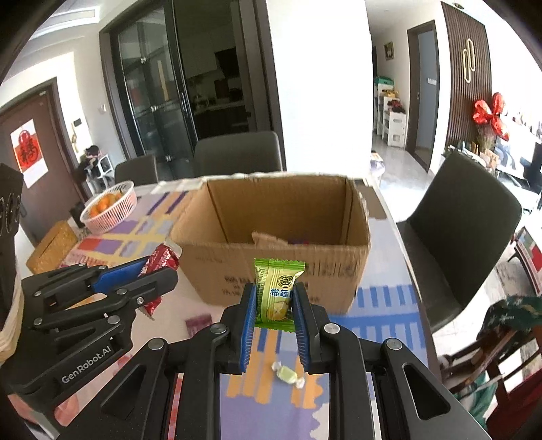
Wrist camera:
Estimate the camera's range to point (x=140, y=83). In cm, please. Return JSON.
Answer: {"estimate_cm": 119.2}
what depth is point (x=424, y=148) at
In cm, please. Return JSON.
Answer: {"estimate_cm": 245.7}
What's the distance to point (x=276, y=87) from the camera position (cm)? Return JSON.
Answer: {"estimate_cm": 107.5}
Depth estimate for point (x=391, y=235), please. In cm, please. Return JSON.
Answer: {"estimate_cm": 39.7}
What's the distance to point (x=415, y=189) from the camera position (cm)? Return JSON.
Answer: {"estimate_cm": 187.8}
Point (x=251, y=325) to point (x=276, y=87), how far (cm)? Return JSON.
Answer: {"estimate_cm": 137.2}
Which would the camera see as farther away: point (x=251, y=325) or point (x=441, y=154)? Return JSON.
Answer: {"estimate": "point (x=441, y=154)"}
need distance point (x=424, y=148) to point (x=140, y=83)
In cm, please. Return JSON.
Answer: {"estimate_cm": 377.7}
